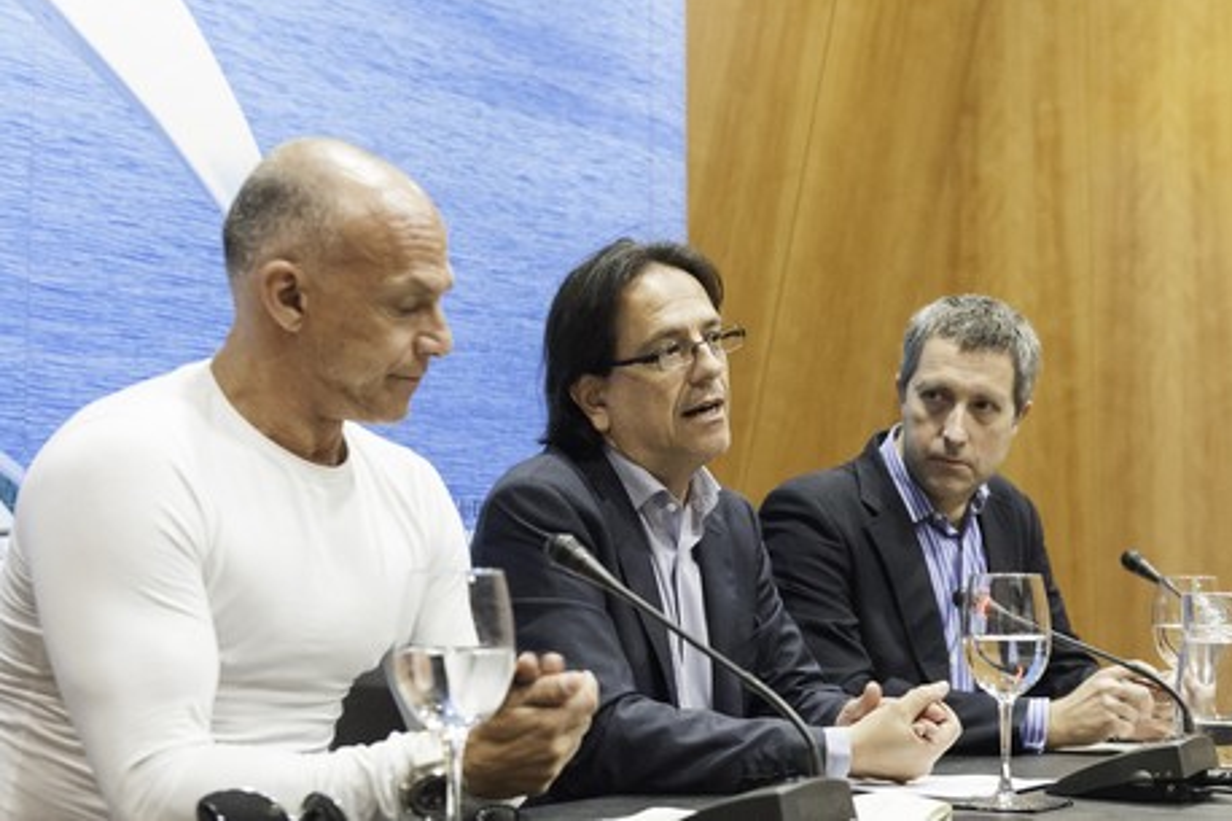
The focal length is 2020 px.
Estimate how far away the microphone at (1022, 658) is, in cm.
234.2
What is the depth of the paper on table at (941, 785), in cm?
247.9
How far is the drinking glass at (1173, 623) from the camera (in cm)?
308.0
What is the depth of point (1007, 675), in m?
2.285
